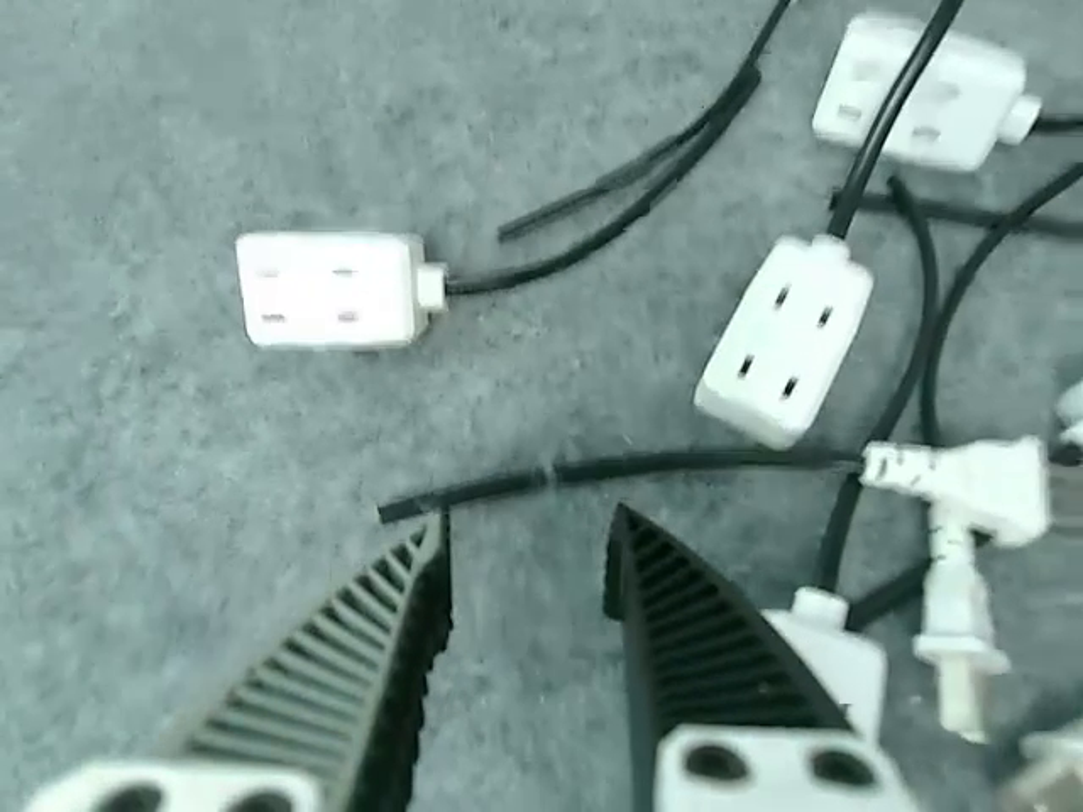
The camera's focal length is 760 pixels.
Question: width check, the white outlet block vs 5 centimetres: is it wider
(Y/N)
Answer: N

Question: How long is the white outlet block?
Answer: 5.7 centimetres

Question: depth from camera for the cross-lying plug
Answer: 17.9 centimetres

